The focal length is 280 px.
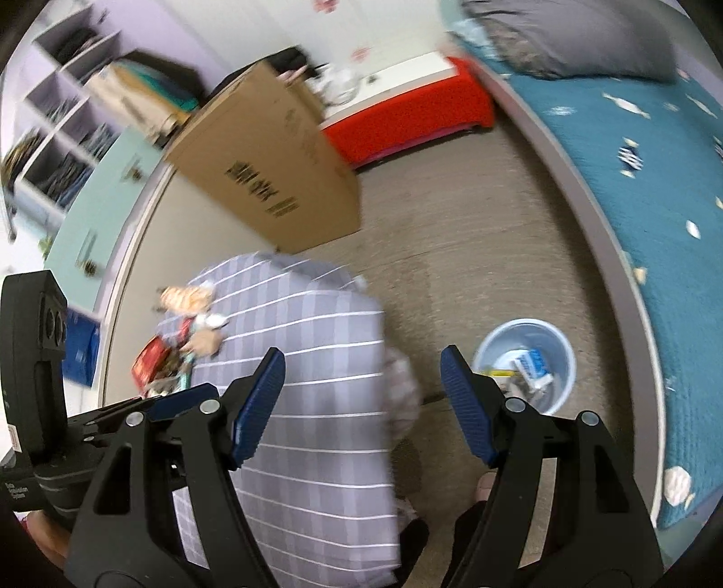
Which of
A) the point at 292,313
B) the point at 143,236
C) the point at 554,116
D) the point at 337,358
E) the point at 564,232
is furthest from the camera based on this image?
the point at 564,232

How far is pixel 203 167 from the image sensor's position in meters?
0.868

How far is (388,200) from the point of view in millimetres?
1287

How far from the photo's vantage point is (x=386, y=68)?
116.4 centimetres

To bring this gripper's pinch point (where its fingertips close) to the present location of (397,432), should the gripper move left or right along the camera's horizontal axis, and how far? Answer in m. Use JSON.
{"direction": "right", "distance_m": 0.045}

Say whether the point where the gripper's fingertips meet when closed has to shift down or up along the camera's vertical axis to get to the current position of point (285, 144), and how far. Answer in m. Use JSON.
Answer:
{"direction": "up", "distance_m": 0.503}

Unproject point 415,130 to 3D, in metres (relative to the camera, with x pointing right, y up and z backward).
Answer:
(0.249, 0.703, -1.176)

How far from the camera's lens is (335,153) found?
1.212 metres

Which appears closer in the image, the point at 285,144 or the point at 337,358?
the point at 337,358

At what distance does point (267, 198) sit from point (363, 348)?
995 mm

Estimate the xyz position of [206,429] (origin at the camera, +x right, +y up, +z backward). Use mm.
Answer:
(-43, -42, -60)

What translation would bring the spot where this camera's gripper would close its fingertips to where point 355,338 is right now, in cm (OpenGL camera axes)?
(-0.8, -1.9, -12.6)

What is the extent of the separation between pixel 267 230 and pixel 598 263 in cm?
129.0

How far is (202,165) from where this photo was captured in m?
0.860

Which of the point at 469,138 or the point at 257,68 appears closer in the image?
the point at 257,68

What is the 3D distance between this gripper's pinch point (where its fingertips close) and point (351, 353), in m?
0.123

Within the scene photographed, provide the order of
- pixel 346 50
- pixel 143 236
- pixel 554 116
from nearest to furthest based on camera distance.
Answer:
pixel 554 116 < pixel 143 236 < pixel 346 50

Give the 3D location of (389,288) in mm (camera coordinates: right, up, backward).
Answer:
(104, -37, -1083)

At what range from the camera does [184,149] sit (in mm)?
775

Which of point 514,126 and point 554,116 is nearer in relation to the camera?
point 554,116

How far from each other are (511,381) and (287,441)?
0.682 meters

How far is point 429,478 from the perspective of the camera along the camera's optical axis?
0.708 metres

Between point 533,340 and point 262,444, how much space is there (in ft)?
2.247

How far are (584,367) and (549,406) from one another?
0.293m

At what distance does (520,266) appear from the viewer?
2.858ft

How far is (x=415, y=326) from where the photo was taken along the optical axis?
38.17 inches

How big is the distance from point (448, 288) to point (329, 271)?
1.876ft
